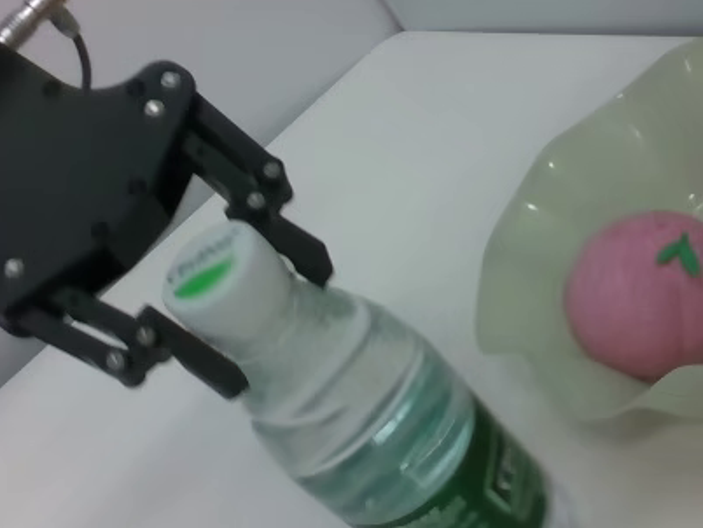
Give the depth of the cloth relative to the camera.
No cloth in view, so I can't say.
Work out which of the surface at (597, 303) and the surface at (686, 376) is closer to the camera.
The surface at (686, 376)
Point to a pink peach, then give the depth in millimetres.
(660, 294), 378 mm
